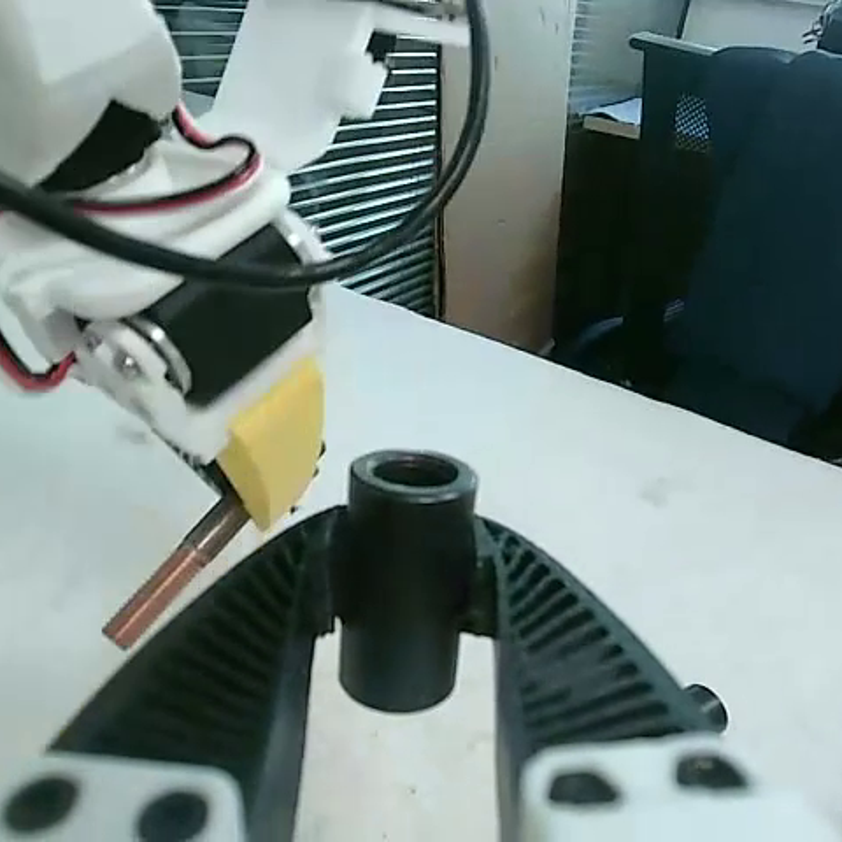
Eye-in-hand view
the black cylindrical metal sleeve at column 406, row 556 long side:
1.6 in.
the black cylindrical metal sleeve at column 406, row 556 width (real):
0.8 in.
